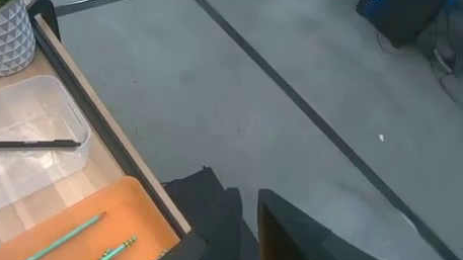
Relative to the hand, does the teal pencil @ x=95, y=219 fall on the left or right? left
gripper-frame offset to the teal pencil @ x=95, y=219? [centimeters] left: 17.9cm, down: 20.3cm, forward: 31.7cm
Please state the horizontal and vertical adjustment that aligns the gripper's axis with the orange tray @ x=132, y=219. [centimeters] left: 12.8cm, down: 21.0cm
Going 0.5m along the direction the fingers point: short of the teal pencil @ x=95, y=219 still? no
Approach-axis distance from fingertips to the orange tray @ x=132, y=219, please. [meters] approx. 0.329m
